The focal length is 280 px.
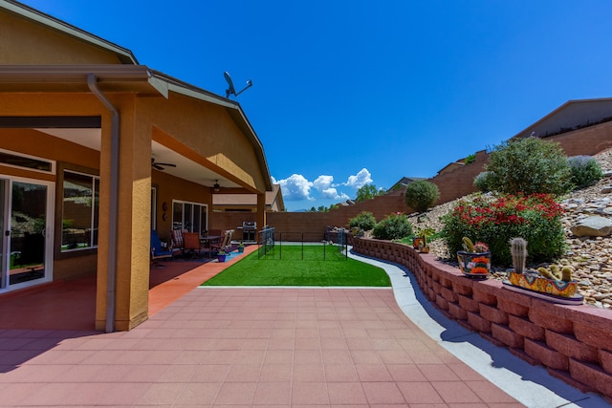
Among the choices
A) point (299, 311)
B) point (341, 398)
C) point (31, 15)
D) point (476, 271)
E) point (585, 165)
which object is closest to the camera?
point (341, 398)

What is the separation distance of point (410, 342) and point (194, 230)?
41.4 ft

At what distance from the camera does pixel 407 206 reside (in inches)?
699

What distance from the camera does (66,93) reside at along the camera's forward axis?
4074 mm

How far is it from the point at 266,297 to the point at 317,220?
13.3 meters

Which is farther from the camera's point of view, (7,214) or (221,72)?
(221,72)

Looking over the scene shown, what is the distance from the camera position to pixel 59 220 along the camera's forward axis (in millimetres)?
6586

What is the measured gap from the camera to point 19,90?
4.01m

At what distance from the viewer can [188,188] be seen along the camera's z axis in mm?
12922

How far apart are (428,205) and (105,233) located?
16.4 m

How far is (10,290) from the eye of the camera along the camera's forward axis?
18.4 ft

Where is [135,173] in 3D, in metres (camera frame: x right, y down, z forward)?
(-2.43, -0.43, 4.04)

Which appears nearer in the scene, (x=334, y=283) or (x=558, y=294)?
(x=558, y=294)

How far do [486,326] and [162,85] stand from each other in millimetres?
5314

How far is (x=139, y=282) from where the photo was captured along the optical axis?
4176 mm

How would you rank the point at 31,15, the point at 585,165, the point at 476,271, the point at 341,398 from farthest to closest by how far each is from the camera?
the point at 585,165 → the point at 31,15 → the point at 476,271 → the point at 341,398

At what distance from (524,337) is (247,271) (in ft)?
21.6

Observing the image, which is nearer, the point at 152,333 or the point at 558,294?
the point at 558,294

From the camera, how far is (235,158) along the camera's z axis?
9.43 metres

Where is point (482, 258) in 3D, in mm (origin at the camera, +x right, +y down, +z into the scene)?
(2363, 730, 3811)

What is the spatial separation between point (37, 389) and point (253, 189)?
35.4ft

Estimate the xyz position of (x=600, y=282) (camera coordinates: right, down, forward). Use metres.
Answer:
(3.59, 0.96, 3.47)

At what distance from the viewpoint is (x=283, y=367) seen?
3066mm
